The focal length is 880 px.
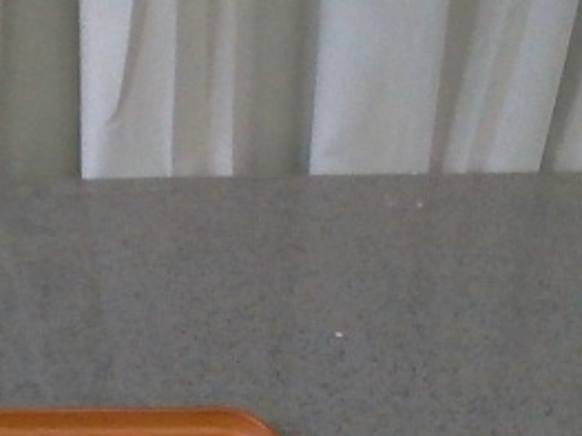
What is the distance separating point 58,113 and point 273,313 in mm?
266

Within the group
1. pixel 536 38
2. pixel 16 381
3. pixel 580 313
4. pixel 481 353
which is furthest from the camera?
pixel 536 38

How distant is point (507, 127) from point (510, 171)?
42mm

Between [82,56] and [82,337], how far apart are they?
0.775 ft

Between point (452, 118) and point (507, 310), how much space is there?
0.191 metres

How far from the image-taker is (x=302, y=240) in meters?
0.641

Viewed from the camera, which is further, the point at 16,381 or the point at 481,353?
the point at 481,353

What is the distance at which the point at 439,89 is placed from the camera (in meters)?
0.685

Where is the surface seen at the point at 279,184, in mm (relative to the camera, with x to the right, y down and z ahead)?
(-10, -25, 718)

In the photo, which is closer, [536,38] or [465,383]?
[465,383]

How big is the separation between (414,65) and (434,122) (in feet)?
0.173

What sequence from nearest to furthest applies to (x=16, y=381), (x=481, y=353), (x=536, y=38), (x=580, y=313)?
(x=16, y=381) → (x=481, y=353) → (x=580, y=313) → (x=536, y=38)

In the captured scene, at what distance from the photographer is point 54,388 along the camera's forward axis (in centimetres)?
47.7

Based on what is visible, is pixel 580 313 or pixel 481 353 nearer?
pixel 481 353

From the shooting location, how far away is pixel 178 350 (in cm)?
51.6

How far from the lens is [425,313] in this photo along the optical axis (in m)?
0.567

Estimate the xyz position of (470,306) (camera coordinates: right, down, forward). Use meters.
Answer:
(0.112, 0.057, 0.577)

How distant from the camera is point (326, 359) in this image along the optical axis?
518 mm

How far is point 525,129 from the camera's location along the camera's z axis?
2.336 feet

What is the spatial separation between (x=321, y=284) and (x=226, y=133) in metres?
0.169

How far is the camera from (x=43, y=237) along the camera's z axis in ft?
2.042

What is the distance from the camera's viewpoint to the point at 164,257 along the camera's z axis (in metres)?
0.608

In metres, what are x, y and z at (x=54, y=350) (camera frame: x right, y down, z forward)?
(-0.141, 0.079, 0.508)
